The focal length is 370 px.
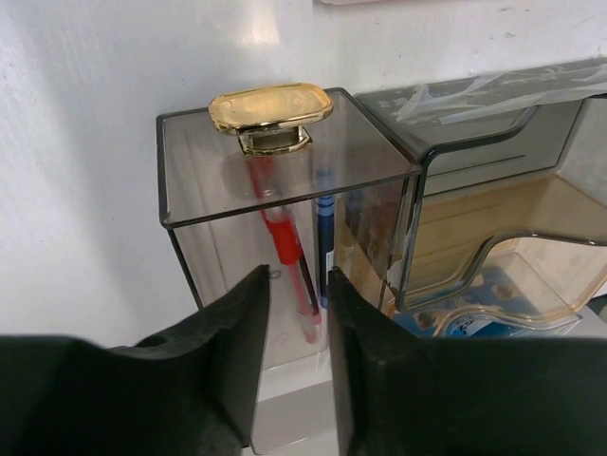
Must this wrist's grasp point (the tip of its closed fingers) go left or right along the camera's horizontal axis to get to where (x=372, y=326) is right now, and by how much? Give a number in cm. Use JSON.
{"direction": "right", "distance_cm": 2.0}

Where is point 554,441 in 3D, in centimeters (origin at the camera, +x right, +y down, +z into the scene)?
(1.9, 1.7, 2.9)

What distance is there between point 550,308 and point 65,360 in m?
0.297

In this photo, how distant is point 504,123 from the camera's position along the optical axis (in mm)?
128

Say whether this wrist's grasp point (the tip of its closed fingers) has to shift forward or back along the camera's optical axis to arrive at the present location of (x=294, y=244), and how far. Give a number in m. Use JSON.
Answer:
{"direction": "forward", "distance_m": 0.047}

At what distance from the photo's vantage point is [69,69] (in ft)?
0.406

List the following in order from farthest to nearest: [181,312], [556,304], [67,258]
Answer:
[556,304], [181,312], [67,258]

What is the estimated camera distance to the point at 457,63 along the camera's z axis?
17.1cm

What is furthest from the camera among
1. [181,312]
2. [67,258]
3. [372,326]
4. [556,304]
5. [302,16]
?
[556,304]

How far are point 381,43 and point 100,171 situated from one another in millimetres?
127

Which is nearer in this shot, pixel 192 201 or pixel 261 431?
pixel 192 201

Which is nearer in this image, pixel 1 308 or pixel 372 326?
pixel 372 326

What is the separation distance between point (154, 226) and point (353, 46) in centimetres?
12.0

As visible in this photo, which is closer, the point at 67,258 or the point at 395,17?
the point at 395,17

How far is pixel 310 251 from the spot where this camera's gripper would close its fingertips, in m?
0.068

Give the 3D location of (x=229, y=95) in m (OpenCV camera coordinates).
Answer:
(-0.027, -0.043, 0.123)

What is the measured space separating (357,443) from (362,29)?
0.466ft

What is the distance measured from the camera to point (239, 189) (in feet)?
0.353

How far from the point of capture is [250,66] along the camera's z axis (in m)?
0.142

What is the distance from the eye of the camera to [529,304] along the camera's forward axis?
10.35 inches

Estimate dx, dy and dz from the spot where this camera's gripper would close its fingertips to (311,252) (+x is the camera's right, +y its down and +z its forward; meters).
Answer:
(0.006, -0.003, 0.068)

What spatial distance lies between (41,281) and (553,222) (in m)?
0.267

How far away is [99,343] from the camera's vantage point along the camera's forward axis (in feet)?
0.712

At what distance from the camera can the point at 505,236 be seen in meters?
0.197

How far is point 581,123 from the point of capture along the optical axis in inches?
8.63

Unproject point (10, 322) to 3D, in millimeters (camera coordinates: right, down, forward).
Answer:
(-152, 49, 186)
